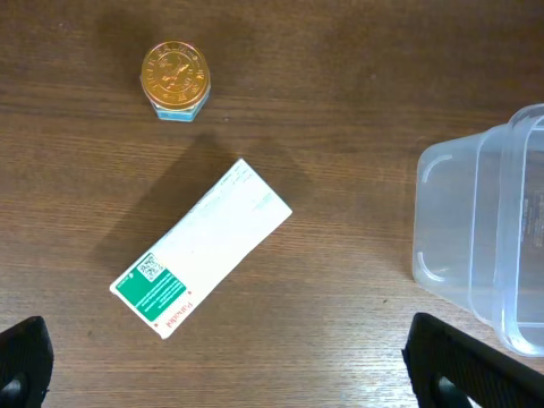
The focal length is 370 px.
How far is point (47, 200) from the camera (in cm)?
25.7
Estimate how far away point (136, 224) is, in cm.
26.4
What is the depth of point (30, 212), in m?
0.26
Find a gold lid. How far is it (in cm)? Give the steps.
Pixel: (175, 75)
Endpoints: (175, 41), (175, 109)
Span in pixels = 109 - 41 = 68 px
True span: about 3.9 cm
Depth = focal length * true span / span in pixels = 370 * 3.9 / 68 = 21.2 cm
